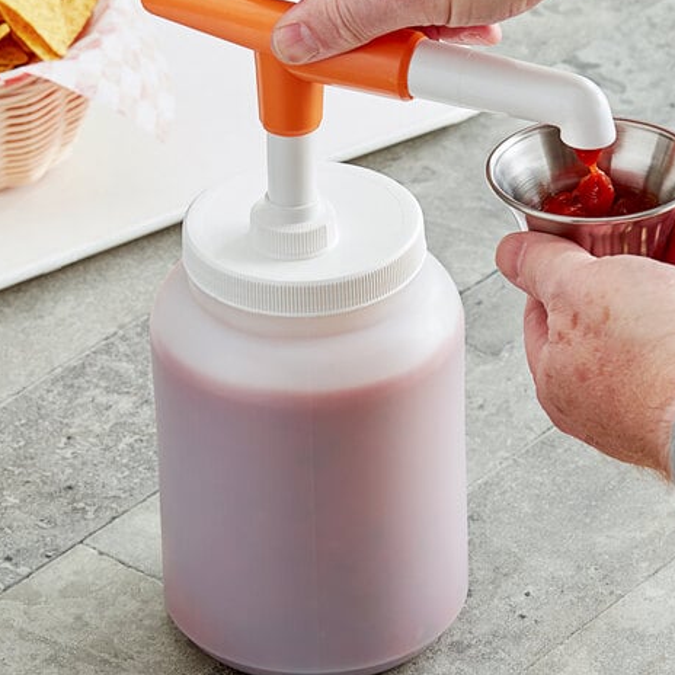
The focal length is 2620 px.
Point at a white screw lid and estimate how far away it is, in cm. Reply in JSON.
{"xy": [319, 277], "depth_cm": 95.9}
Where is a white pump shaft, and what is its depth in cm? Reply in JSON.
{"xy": [512, 90], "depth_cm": 91.1}
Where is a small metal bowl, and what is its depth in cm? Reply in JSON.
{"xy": [623, 162], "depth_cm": 95.0}
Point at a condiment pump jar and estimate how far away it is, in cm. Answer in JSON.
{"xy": [312, 429], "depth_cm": 97.3}
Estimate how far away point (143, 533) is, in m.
1.127
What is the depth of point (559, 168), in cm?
95.9
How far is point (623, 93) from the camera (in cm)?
144.8
